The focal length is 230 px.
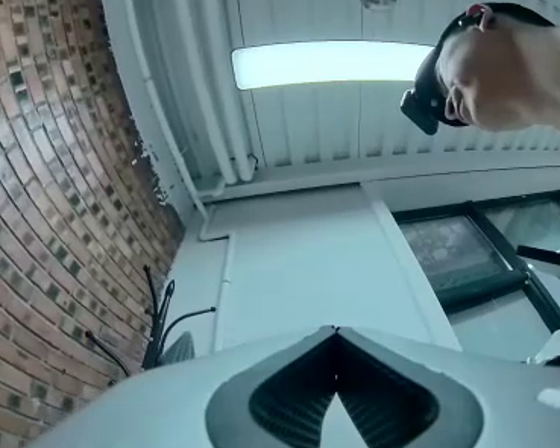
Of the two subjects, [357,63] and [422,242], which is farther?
[422,242]

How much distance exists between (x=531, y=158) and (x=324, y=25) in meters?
2.398

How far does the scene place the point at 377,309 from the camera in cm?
95.5

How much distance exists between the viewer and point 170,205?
1488mm

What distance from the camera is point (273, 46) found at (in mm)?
914

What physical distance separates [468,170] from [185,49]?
88.08 inches

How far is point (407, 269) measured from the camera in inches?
41.26

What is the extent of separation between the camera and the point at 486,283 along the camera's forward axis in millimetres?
1062

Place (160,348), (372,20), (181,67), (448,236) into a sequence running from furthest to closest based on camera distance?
(448,236)
(181,67)
(372,20)
(160,348)

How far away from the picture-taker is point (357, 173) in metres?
1.641

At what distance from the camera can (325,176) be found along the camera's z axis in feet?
5.466

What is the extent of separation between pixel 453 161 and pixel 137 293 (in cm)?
236.9

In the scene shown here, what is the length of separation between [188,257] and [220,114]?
91.7 cm

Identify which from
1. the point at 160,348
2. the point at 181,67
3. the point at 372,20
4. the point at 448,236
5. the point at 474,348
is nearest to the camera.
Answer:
the point at 160,348

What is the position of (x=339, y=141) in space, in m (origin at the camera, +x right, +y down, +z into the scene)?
(0.453, -0.657, 1.707)

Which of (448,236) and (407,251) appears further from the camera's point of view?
(448,236)

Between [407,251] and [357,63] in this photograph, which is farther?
[407,251]

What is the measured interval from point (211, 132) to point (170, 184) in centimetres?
44.5

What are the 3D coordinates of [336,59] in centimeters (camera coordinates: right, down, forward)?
(23.8, -79.7, 93.6)

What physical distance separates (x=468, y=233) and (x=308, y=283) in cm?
155.7

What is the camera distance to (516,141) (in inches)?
58.04

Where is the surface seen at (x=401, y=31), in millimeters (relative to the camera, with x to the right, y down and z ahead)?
(744, -1316, 1104)

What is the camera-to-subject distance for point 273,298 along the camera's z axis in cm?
112.5
